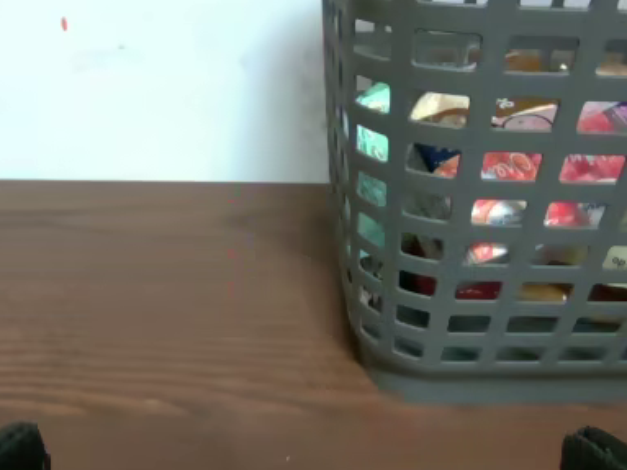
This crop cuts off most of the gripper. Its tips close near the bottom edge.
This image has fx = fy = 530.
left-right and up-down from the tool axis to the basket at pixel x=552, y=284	13 centimeters to the right; 6 centimeters down
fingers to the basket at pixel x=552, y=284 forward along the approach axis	17 centimeters
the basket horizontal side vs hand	Right
